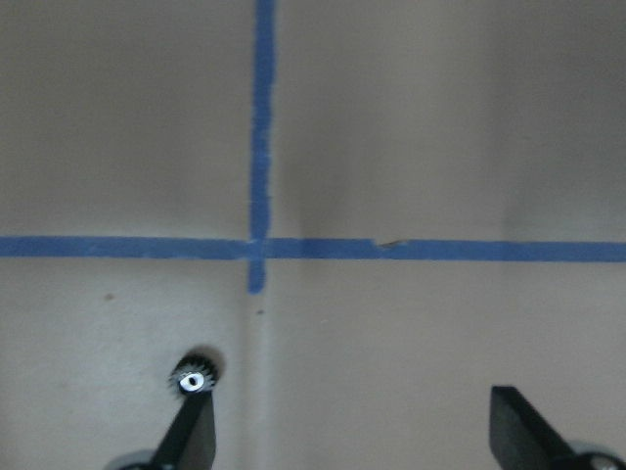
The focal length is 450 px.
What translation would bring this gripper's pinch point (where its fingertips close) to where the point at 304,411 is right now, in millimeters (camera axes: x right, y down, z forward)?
(-18, 31, 70)

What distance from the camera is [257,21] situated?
0.644 ft

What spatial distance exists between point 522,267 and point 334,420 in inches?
4.80

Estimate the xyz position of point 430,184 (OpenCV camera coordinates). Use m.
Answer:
(0.053, -0.022, 0.213)

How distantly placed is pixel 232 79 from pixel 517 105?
0.429ft

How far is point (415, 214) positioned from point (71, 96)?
0.164 meters

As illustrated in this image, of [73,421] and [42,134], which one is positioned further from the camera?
[73,421]

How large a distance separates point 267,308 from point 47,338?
0.350ft

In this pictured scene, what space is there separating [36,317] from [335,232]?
0.487 ft

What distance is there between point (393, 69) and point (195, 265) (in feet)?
0.422

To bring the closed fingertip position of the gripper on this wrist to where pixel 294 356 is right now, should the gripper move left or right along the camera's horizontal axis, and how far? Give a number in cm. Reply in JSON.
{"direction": "left", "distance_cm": 2.3}

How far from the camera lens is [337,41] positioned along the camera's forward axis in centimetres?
19.9

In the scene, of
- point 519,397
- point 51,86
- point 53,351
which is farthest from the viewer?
point 53,351

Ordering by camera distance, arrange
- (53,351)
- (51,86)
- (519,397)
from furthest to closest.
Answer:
1. (53,351)
2. (51,86)
3. (519,397)

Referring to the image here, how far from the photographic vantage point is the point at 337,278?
21.8 centimetres

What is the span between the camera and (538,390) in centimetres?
23.4

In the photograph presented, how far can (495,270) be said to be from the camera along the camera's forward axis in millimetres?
222

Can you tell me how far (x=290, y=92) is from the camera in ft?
0.664

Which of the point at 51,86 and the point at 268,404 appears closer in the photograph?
the point at 51,86

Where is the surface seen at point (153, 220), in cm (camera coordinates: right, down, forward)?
(-7.7, -0.5, 21.0)

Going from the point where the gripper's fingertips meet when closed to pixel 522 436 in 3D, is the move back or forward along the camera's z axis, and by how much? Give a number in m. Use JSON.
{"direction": "back", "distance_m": 0.038}

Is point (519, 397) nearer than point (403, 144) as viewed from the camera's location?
Yes

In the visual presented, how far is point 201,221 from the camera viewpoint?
0.691 feet

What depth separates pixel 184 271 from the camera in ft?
0.703

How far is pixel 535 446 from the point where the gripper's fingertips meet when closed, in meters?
0.064

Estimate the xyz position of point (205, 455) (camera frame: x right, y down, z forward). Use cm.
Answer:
(-3.4, 6.7, 13.5)

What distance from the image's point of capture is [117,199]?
0.680 feet
